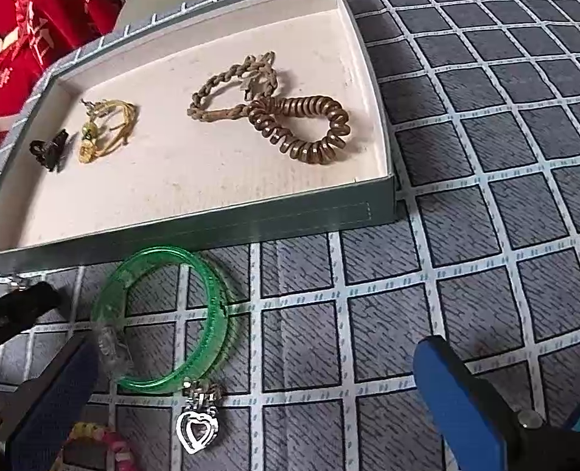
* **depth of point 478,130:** 18.0 centimetres
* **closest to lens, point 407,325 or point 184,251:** Point 407,325
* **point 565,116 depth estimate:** 16.9 centimetres
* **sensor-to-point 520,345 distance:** 12.8 centimetres
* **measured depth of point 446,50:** 21.6 centimetres
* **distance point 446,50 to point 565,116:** 9.2 centimetres
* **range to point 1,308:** 13.9 centimetres
